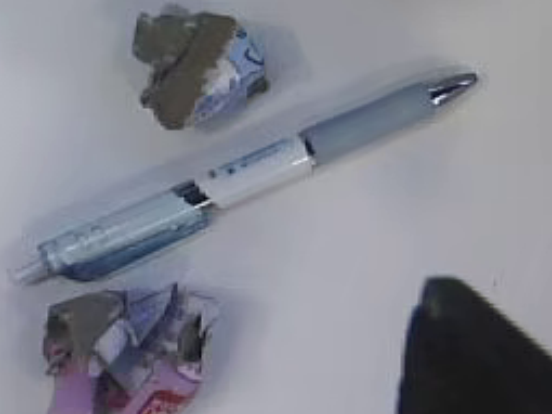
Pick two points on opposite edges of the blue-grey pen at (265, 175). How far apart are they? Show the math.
Real size ≈ 14.4 cm
Edge pixels: (18, 282), (467, 89)
Size in the image = √((467 - 18)² + (282 - 89)²) = 489 px
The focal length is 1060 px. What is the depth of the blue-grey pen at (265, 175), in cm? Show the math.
Distance = focal length × real size / size in the image = 1060 × 14.4 / 489 = 31.2 cm
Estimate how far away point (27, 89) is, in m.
0.322
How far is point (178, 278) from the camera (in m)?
0.315
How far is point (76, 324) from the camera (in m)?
0.291
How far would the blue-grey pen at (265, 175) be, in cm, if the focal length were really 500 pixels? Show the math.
Distance = focal length × real size / size in the image = 500 × 14.4 / 489 = 14.7 cm
